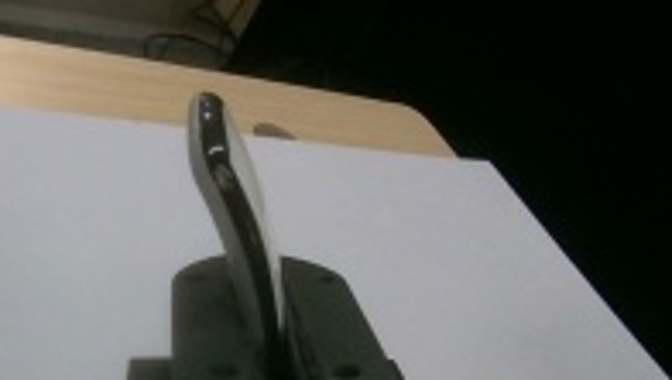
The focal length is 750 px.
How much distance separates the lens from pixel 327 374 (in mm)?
79

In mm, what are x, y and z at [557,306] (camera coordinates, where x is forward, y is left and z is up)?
(633, -172, -95)

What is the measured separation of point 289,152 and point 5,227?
258 mm

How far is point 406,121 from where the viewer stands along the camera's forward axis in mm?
792

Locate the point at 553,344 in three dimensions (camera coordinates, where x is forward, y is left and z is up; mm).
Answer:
(582, -157, -115)

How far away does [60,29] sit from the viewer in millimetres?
1898

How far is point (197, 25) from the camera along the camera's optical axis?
2281mm

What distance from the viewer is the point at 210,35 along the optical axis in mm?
2320

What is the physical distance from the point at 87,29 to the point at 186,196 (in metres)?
1.693

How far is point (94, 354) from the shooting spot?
320 millimetres

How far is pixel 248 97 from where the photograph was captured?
63.8 centimetres

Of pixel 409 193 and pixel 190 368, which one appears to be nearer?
pixel 190 368

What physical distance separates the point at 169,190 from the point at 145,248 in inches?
2.40

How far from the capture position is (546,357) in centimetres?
56.3

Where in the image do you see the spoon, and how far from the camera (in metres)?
[241, 231], 0.086 metres

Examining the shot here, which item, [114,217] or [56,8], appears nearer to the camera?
[114,217]

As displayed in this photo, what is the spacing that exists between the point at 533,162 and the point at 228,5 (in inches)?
50.21

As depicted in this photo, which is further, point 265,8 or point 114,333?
point 265,8
